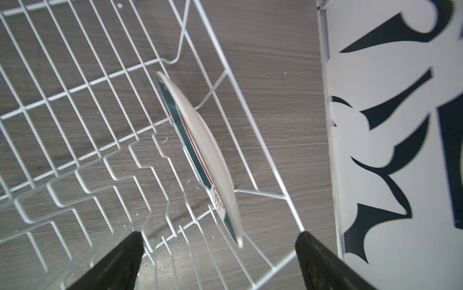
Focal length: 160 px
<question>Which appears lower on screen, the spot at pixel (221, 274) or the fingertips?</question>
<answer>the spot at pixel (221, 274)</answer>
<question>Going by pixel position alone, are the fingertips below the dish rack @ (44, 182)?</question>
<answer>yes</answer>
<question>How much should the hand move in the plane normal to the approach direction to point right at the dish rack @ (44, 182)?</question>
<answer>left 0.247 m; down 0.053 m</answer>
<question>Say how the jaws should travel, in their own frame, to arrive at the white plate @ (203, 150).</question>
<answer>left 0.013 m; up 0.041 m; forward 0.025 m</answer>
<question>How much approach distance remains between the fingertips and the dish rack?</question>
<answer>0.113 m</answer>
